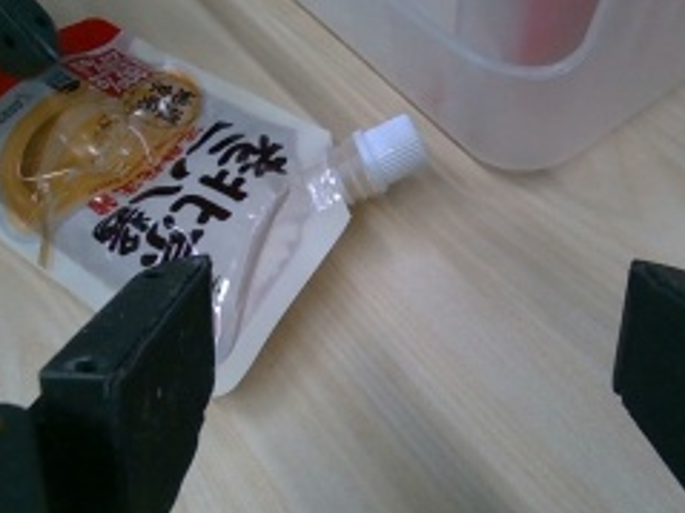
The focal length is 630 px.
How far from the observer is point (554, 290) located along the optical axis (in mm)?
174

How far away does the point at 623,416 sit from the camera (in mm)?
153

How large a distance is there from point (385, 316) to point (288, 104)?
94 mm

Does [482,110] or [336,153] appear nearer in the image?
[482,110]

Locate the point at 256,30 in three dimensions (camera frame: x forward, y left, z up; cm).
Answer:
(25.2, 3.5, 9.2)

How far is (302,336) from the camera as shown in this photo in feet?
0.58

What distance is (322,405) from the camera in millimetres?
166

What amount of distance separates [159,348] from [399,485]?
96mm

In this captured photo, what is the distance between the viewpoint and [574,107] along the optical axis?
0.530 ft

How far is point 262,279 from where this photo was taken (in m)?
0.18

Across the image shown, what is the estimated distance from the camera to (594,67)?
0.488 feet

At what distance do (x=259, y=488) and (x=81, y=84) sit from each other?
154 mm

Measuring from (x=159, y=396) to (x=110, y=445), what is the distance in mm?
11

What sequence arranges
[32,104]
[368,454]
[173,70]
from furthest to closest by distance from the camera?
[173,70]
[32,104]
[368,454]

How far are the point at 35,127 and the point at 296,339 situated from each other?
0.12 meters

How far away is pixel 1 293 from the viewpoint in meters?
0.20

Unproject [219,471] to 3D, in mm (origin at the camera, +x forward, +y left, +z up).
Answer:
(160, 31, -55)

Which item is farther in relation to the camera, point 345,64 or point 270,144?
point 345,64

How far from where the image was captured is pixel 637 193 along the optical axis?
0.612 feet

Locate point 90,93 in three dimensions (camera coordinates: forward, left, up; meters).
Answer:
(0.218, 0.088, 0.057)

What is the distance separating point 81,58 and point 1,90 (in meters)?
0.03

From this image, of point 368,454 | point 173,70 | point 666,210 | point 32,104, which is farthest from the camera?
point 173,70
